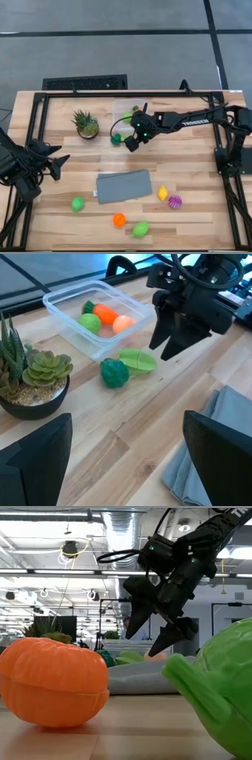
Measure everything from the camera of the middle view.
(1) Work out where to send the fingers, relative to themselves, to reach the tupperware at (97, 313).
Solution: 2.9 centimeters left, 2.7 centimeters up, 41.7 centimeters forward
